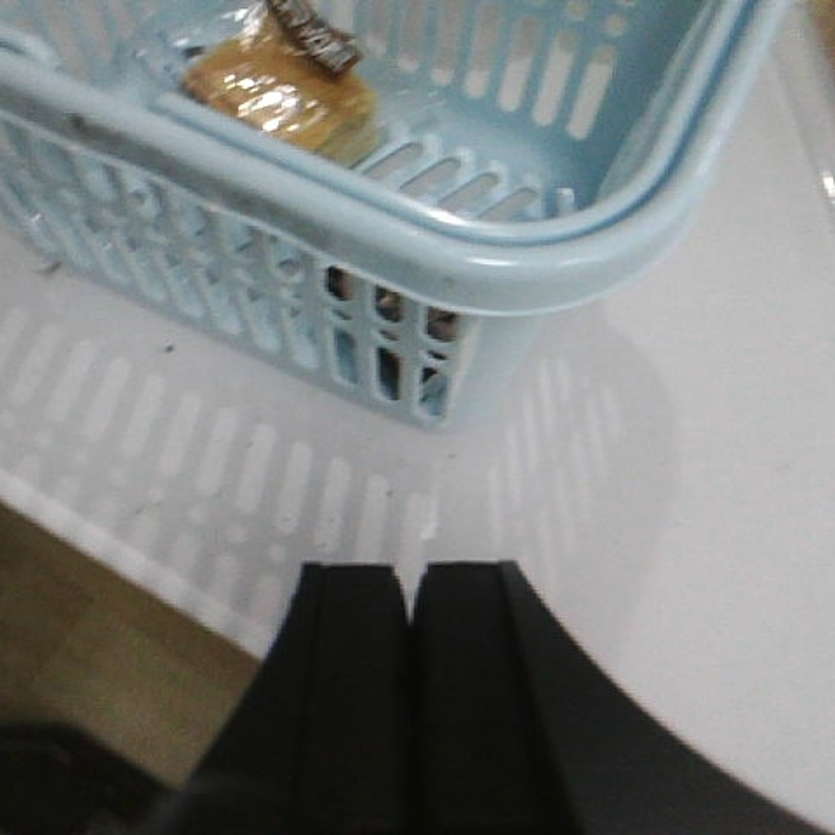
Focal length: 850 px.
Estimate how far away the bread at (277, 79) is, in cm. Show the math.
True size ≈ 8.4 cm
Edge pixels: (215, 48), (377, 129)
Size in the image = √((377 − 215)² + (129 − 48)²) = 181 px
Distance from the camera = focal length × true size / size in the image = 850 × 8.4 / 181 = 39.4 cm
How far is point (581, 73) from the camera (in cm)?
39.5
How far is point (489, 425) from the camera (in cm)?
39.6
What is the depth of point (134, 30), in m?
0.453
